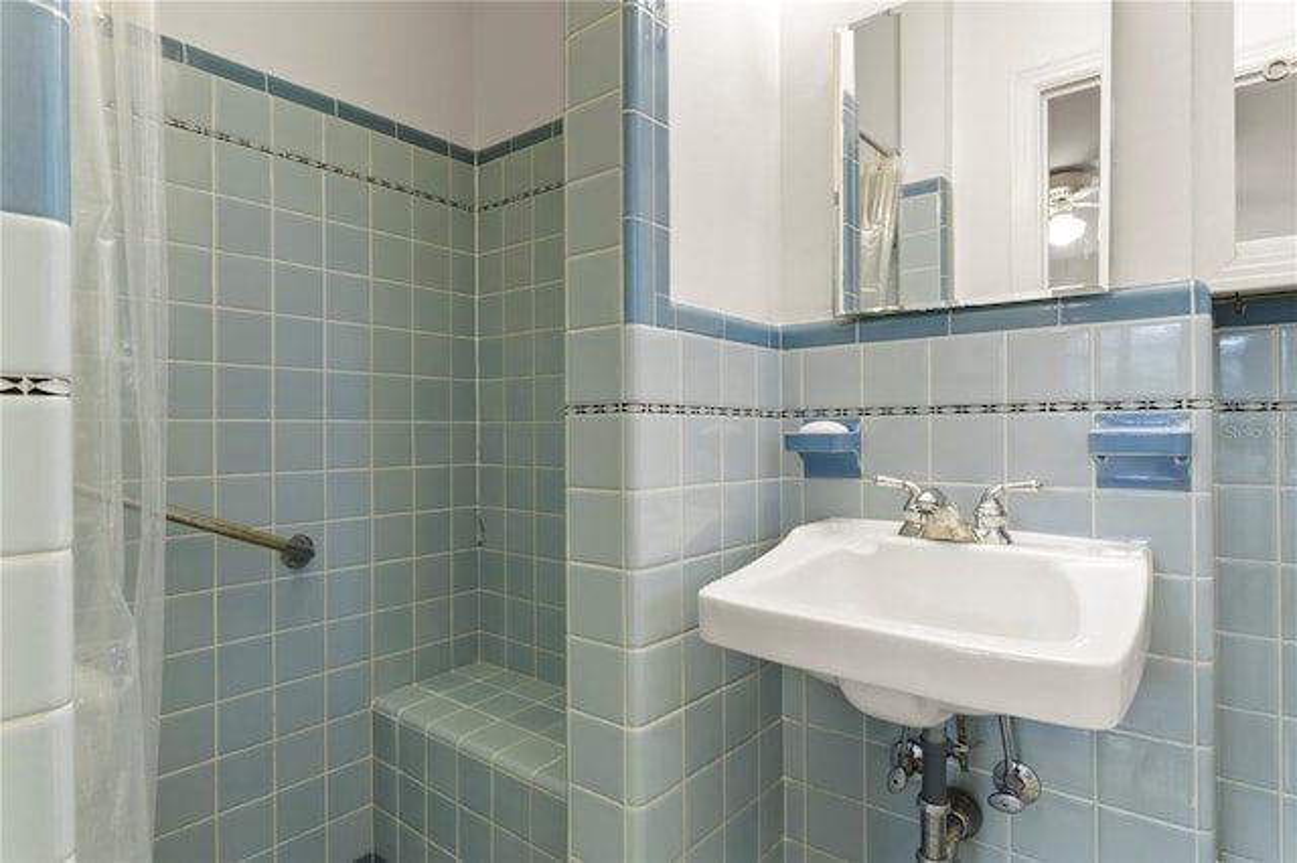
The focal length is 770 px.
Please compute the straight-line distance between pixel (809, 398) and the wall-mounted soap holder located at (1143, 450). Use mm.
495 millimetres.

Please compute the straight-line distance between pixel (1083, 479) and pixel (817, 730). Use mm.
592 millimetres.

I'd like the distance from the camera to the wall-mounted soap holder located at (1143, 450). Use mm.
1008 millimetres.

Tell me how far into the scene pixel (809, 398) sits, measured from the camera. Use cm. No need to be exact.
133 centimetres.

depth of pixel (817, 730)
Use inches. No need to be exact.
52 inches.

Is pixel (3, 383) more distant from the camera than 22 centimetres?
Yes.

